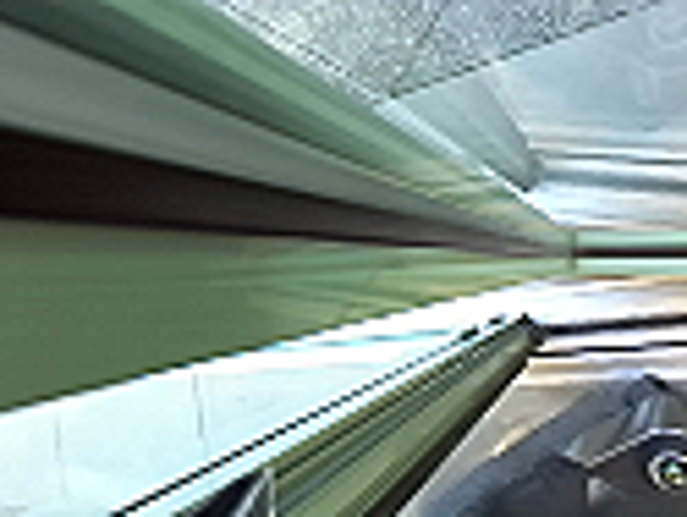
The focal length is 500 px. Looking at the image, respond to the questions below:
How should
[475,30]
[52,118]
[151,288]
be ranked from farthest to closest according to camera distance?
[475,30] > [151,288] > [52,118]

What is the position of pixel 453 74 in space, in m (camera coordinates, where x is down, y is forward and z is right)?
(-0.411, 1.098, 0.245)

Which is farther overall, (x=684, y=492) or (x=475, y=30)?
(x=475, y=30)

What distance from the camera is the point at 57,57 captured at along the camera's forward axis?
12.0 centimetres

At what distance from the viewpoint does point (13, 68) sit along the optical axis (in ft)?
0.362

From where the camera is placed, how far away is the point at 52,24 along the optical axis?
0.120 m

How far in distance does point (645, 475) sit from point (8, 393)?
0.789m

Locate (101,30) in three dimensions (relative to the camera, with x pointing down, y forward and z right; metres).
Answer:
(-0.059, 0.130, -0.063)

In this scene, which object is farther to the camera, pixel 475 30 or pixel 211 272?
pixel 475 30

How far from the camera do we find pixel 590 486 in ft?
2.311

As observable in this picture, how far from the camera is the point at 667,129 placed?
885mm

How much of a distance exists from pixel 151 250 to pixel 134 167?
2.4 centimetres

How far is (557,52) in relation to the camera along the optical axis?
0.978 meters

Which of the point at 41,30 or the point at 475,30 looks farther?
the point at 475,30

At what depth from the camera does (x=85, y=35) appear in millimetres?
128

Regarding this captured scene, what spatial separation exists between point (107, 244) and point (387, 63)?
1.126 meters

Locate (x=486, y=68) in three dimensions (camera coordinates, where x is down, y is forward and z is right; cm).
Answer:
(-40.9, 105.9, 30.7)

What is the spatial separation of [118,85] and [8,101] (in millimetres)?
29

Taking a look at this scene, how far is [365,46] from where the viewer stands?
1.162 m

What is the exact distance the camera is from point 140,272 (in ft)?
0.466

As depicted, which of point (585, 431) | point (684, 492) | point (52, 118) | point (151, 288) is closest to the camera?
point (52, 118)

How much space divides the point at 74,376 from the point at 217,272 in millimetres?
56

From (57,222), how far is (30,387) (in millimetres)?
39
